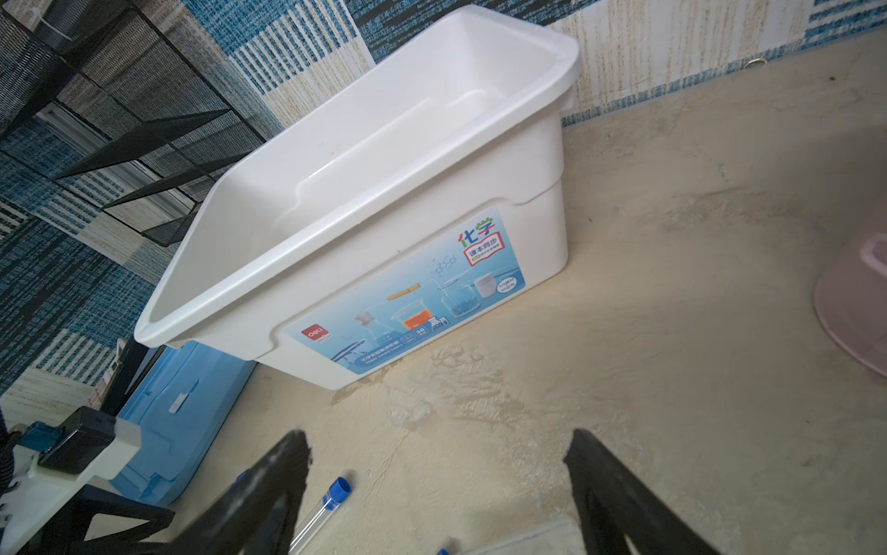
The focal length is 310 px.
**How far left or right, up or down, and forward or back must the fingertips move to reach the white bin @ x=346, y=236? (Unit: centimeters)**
It's 5.3 cm to the left, 2.1 cm up and 11.8 cm forward.

